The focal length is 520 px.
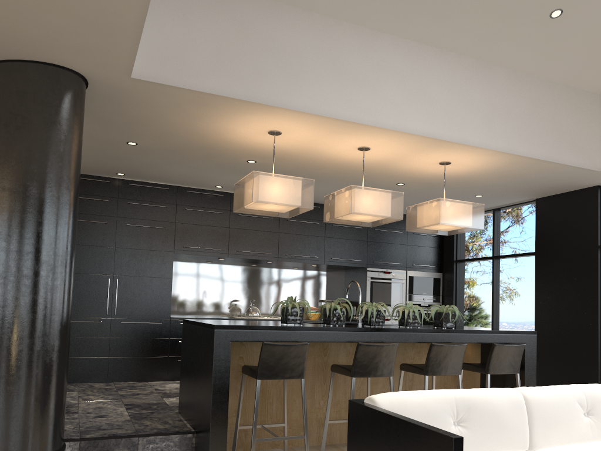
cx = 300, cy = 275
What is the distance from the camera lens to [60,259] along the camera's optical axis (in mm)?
3388

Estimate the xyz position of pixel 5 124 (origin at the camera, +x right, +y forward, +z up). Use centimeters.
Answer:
(-189, 332, 96)

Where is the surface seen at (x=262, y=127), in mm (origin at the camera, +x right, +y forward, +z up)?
(-328, 4421, 1262)

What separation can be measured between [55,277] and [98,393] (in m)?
2.59

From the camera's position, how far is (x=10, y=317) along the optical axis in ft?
10.6

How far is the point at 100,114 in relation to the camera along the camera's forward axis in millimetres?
4250

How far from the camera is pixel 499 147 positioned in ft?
15.9

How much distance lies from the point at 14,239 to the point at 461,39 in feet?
12.8

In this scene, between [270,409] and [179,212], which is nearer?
[270,409]

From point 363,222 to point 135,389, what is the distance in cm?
318

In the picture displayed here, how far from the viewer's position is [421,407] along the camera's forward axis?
260 centimetres

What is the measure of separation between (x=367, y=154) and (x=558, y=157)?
1.91m

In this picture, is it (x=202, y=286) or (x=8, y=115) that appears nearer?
(x=8, y=115)

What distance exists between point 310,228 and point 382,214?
288 cm

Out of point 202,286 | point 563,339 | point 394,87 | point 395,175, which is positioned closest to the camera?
point 394,87

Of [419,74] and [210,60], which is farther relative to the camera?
[419,74]

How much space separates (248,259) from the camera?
284 inches

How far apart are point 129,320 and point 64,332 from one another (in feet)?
9.95

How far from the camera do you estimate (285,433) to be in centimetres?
423

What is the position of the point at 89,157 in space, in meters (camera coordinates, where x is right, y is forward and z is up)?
(-2.27, 5.56, 1.26)

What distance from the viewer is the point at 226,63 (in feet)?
12.5

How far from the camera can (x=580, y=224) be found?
6131mm

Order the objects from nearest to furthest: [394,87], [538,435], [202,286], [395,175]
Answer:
[538,435] < [394,87] < [395,175] < [202,286]
